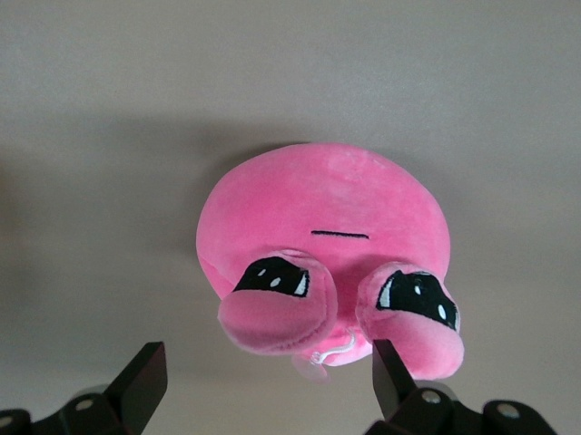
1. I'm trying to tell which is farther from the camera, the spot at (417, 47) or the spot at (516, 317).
The spot at (516, 317) is deeper.
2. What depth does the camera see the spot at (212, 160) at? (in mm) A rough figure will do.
Around 316 millimeters.
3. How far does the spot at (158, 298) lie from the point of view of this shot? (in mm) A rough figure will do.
355 millimeters or so.
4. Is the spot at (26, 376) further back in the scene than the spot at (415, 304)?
Yes
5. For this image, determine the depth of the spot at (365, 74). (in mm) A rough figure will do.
It's 293 millimeters away.
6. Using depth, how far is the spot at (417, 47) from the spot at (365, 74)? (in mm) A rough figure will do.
That's roughly 46 millimeters.
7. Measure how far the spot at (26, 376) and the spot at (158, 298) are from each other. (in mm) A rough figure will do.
Best guess: 186 millimeters.
